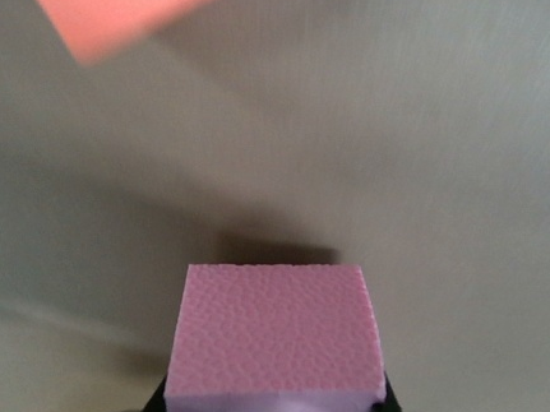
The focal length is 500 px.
**Question:** Depth estimate for the surface at (291, 37), please.
A: 57.4 in
B: 26.9 in
C: 12.6 in
D: 5.9 in
**Answer:** D

**Question:** Report the depth value at the pink block seen at (276, 341).
A: 3.3 in
B: 2.0 in
C: 1.2 in
D: 5.4 in
**Answer:** D

**Question:** between the surface at (470, 402) and the surface at (190, 407) which is further from camera
A: the surface at (190, 407)
B: the surface at (470, 402)
**Answer:** B

**Question:** how far the surface at (291, 37) from the pink block seen at (276, 341)
A: 7.2 in
B: 2.5 in
C: 3.5 in
D: 5.0 in
**Answer:** C

**Question:** Now find how far the surface at (190, 407) is from the surface at (98, 290).
A: 3.0 in
B: 2.1 in
**Answer:** A

**Question:** Work out how far the surface at (323, 117) is from the camera's viewpoint.
A: 10.8 in
B: 18.1 in
C: 6.4 in
**Answer:** C

